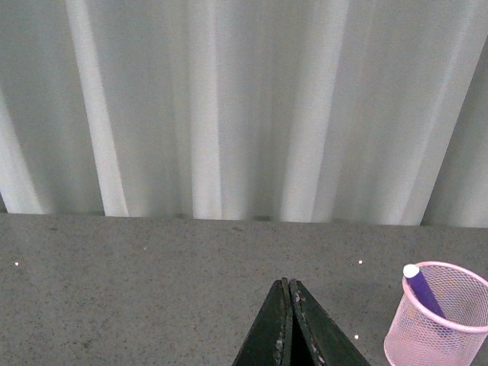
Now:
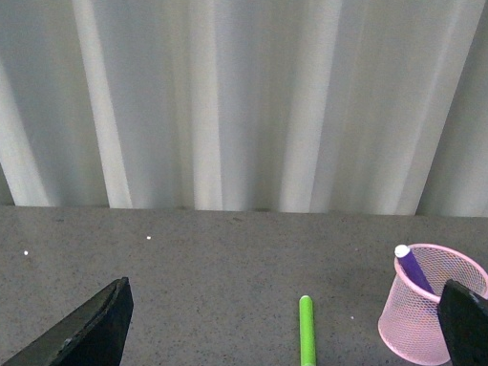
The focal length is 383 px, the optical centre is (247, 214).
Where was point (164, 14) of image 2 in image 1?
[162, 16]
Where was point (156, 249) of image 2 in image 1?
[152, 261]
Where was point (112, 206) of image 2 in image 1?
[107, 214]
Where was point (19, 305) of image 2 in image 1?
[7, 321]
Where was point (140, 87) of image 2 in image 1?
[137, 92]
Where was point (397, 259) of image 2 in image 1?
[406, 279]
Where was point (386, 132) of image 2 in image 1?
[392, 140]
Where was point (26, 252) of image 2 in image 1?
[16, 263]
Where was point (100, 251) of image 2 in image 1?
[94, 263]
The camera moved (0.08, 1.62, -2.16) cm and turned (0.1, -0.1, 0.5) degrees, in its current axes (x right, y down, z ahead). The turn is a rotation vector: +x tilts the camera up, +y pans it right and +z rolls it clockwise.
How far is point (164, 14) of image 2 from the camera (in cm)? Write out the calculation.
Same point in image 1: (162, 16)
Lens distortion: small
With the camera's turn undone = (162, 16) rotated by (-0.1, 0.1, -0.5) degrees = (161, 18)
Parallax in y = 18 − 14 = 4 px, too small to triangulate
Depth ≈ 52.0 cm
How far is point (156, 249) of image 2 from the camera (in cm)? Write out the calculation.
Same point in image 1: (152, 261)
Lens distortion: small
With the camera's turn undone = (152, 261) rotated by (-0.1, 0.1, -0.5) degrees = (153, 262)
Parallax in y = 262 − 249 = 13 px
Pixels from centre = 262 − 214 = 48 px
Depth = (focal length × move down − pixels from centre × move ahead) ÷ parallax = (383 × 1.62 − 48 × (-2.16)) ÷ 13 = (620.46 − (-103.68)) ÷ 13 = 724.14 ÷ 13 = 55.7 cm
